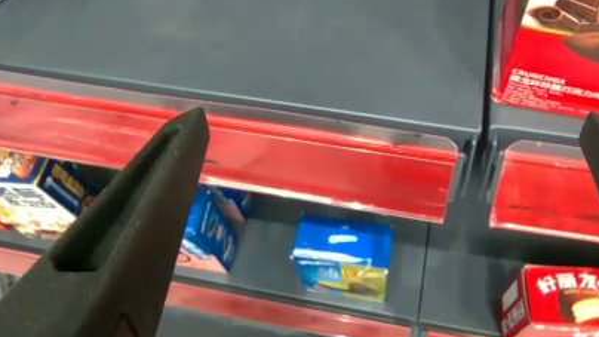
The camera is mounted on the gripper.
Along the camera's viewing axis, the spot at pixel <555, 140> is 196 mm out.
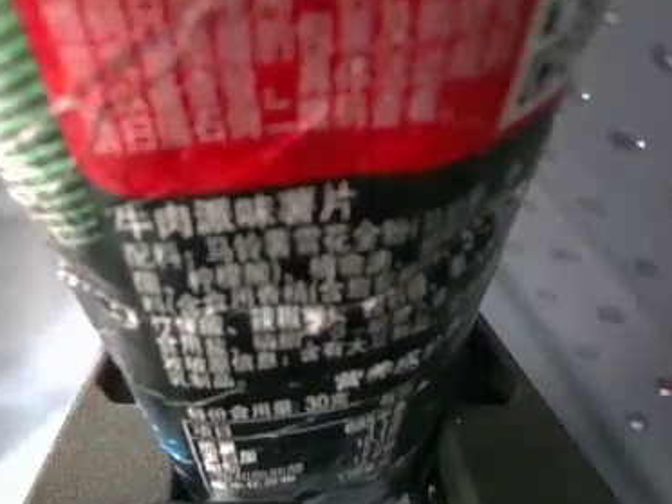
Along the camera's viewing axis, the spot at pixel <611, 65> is 173 mm out.
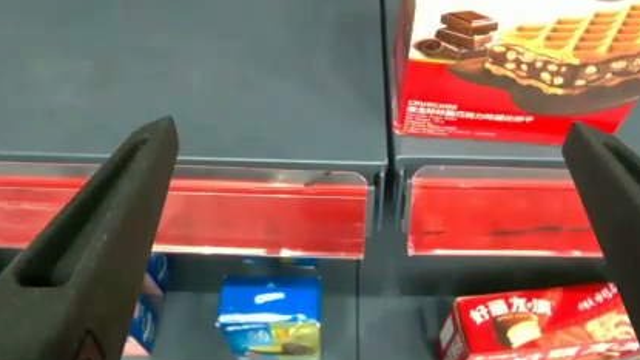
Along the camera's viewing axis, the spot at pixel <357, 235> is 237 mm out.
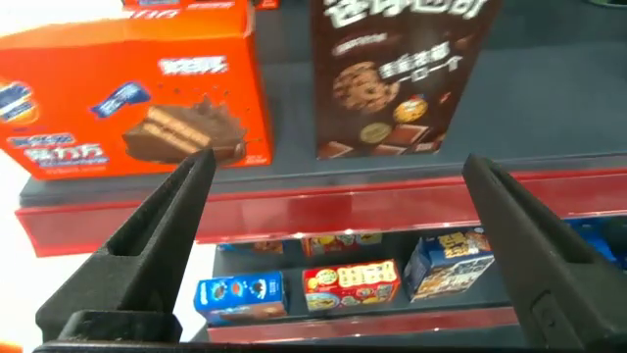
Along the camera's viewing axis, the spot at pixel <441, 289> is 523 mm out.
